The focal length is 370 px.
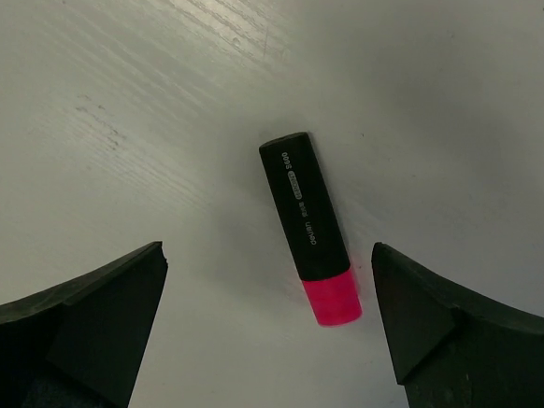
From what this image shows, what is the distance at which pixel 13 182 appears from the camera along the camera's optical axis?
7.77 inches

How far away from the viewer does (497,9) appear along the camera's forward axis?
14.5cm

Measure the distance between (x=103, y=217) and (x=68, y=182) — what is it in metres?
0.03

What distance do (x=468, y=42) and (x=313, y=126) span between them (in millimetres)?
74

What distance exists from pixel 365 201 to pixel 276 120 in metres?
0.06

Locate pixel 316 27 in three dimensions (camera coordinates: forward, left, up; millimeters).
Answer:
(154, -19, 75)

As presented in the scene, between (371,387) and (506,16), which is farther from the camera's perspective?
(371,387)

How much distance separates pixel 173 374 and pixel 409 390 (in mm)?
190

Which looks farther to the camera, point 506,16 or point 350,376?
point 350,376

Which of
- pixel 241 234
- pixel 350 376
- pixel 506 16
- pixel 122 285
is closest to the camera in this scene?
pixel 122 285

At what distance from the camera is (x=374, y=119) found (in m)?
0.17

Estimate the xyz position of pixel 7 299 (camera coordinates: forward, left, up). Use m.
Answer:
(0.233, 0.166, -0.060)

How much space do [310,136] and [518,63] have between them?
3.70 inches

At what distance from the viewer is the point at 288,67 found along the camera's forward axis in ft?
0.53

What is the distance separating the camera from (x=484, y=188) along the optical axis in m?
0.18

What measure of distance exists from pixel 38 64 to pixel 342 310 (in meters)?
0.19

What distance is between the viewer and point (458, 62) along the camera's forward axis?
6.07 inches

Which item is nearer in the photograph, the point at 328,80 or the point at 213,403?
the point at 328,80

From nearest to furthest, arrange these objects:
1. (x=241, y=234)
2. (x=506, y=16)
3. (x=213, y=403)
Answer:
(x=506, y=16), (x=241, y=234), (x=213, y=403)

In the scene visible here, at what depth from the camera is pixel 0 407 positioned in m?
0.07

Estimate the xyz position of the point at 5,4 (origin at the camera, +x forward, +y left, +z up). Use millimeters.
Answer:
(161, 116, 87)

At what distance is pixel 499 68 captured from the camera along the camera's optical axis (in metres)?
0.15

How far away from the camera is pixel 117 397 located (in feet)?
0.35
